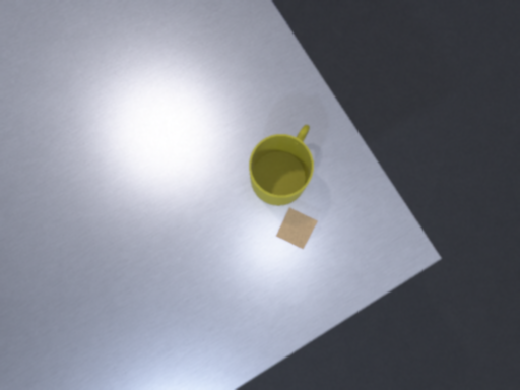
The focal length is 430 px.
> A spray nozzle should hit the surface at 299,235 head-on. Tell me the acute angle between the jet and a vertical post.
25°
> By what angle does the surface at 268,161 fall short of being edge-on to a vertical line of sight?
89°
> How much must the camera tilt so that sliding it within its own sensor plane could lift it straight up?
82°
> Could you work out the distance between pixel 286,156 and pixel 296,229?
11.7cm
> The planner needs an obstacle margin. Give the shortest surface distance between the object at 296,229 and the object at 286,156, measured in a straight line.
0.7cm
